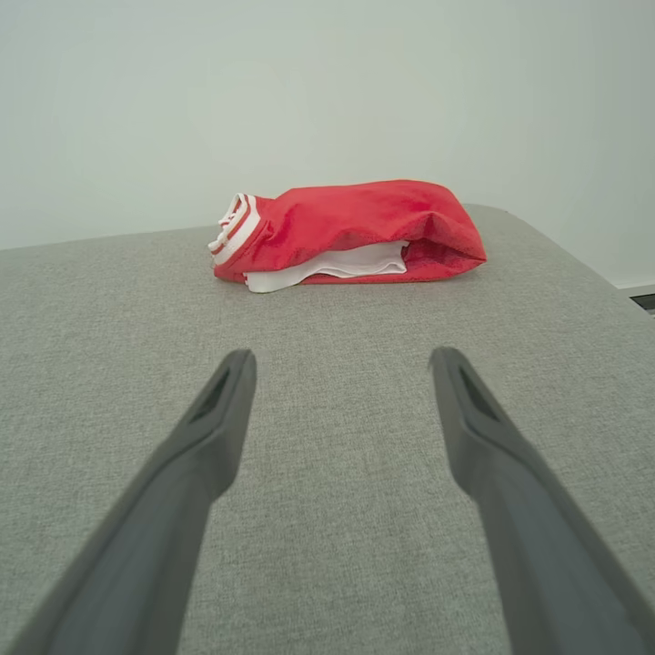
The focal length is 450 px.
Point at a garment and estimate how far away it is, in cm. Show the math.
Position in the image: (293, 228)
Opposite edges: (211, 242), (475, 226)
Apparent size = √((475 - 211)² + (242 - 226)²) = 264 px
Actual size ≈ 19.3 cm
Depth = focal length × actual size / apparent size = 450 × 19.3 / 264 = 32.9 cm
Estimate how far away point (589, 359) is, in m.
0.274
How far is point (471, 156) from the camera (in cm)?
64.8
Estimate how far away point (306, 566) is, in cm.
18.6
